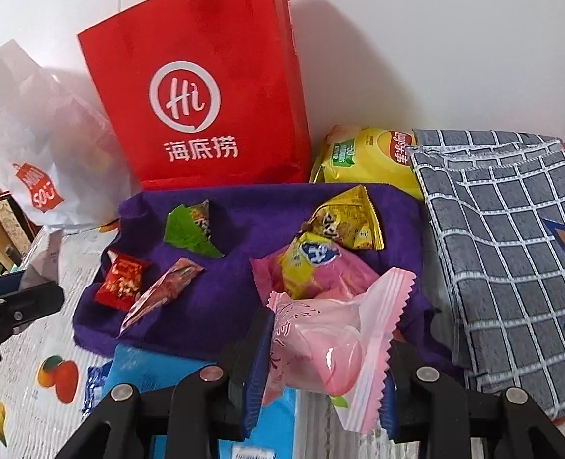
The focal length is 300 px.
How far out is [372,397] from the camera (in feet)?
0.26

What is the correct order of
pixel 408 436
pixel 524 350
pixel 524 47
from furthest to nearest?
pixel 524 47
pixel 524 350
pixel 408 436

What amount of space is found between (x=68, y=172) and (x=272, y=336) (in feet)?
1.23

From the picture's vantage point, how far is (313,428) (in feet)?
0.64

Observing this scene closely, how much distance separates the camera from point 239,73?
10.09 inches

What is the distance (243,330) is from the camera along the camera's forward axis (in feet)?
0.86

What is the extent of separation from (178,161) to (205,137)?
56mm

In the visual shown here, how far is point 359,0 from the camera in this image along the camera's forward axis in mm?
280

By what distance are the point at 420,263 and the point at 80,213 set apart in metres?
0.45

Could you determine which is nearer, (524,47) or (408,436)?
(408,436)

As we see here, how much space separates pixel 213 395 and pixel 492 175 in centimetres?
36.0

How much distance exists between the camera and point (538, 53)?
0.25m

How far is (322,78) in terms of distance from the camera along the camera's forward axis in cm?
36.5

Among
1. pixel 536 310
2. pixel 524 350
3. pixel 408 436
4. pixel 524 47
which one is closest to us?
pixel 408 436

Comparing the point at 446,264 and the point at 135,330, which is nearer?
the point at 446,264

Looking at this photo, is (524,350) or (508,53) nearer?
(524,350)

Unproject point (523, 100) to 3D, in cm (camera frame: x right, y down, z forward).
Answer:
(34.9, -20.0, 31.1)

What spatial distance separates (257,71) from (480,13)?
0.982 feet

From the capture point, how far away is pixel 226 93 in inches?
10.80

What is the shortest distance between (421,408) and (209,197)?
0.34 m

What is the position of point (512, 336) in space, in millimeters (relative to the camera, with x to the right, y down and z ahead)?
(179, 85, 176)

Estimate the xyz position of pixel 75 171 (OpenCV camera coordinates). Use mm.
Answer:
(-280, -79, 332)

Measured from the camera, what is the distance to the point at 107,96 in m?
0.29
